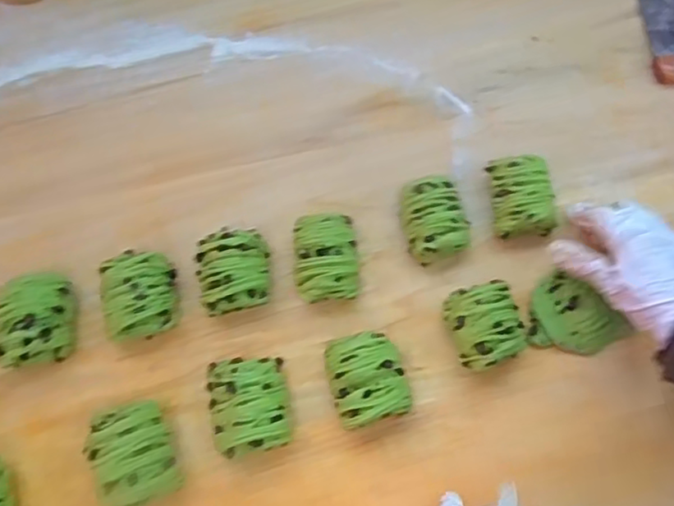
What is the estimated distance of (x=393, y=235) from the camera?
571 mm

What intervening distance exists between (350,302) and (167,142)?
230 millimetres

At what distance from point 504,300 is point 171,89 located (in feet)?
1.22

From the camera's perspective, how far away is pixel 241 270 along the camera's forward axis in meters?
0.54

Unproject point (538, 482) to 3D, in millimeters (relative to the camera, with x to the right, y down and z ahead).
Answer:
(163, 184, 511)

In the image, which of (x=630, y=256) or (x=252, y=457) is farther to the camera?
(x=252, y=457)

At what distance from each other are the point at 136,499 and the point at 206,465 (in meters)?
0.05

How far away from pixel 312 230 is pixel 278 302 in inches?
2.68

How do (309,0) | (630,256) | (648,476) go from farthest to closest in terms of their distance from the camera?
1. (309,0)
2. (648,476)
3. (630,256)

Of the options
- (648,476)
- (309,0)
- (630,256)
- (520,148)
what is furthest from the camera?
(309,0)

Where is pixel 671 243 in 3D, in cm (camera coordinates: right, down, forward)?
(24.6, -0.7, 44.6)

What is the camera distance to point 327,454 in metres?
0.54

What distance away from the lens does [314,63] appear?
634mm

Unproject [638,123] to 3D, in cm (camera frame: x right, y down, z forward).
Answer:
(29.0, -12.4, 58.0)

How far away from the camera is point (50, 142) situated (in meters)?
0.64

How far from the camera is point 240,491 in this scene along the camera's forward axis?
0.53 meters

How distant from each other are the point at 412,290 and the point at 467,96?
0.651 ft

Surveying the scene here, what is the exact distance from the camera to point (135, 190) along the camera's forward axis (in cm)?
61.2

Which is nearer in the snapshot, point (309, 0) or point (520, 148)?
point (520, 148)

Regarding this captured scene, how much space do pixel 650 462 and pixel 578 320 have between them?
0.411ft

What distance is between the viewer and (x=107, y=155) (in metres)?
0.62

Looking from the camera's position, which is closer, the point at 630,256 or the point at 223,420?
the point at 630,256

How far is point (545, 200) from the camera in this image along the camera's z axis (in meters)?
0.52
